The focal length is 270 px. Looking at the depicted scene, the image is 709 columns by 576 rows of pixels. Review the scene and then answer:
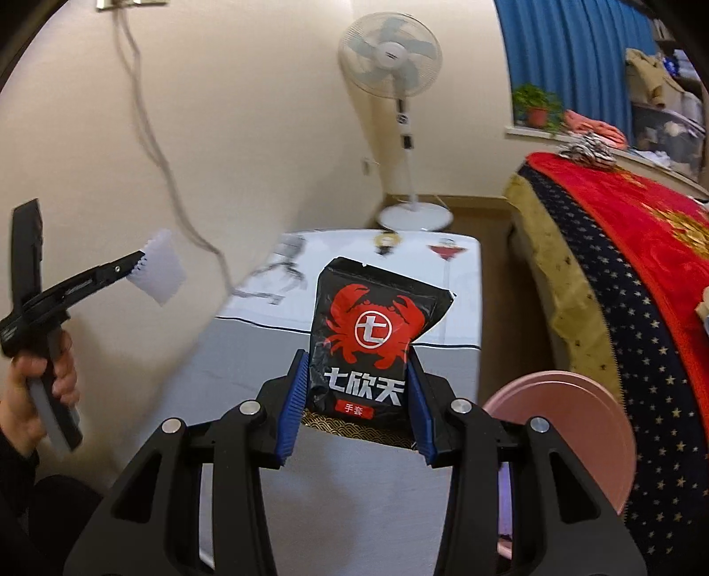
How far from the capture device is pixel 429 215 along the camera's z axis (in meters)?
1.341

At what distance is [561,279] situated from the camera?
0.486m

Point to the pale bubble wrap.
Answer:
(162,270)

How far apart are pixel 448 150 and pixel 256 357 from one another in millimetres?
1425

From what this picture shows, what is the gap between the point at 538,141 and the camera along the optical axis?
107.3 cm

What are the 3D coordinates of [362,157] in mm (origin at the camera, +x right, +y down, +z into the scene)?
(37, -647, 1211)

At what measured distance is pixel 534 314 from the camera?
82.2 cm

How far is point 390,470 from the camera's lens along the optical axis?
234 mm

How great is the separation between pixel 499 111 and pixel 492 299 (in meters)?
1.022

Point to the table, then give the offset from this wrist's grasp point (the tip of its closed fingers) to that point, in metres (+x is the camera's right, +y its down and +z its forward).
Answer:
[248, 346], offset (-0.174, 0.054, 0.285)

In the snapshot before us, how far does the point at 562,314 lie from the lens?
1.416 ft

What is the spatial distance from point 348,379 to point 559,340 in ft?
1.894

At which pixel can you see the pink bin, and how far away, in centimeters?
[563,426], 28.5 centimeters

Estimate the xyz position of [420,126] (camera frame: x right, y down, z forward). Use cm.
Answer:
(35.7, -89.3, 124.9)

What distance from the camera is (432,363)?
1.098 ft

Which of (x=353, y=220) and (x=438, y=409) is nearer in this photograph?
(x=438, y=409)

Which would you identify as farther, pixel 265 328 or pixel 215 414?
pixel 265 328

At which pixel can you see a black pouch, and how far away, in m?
(377, 337), 0.112 m

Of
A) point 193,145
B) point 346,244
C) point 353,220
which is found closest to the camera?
point 193,145

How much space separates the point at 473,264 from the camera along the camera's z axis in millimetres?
477

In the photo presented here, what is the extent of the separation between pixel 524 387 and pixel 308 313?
35.5cm
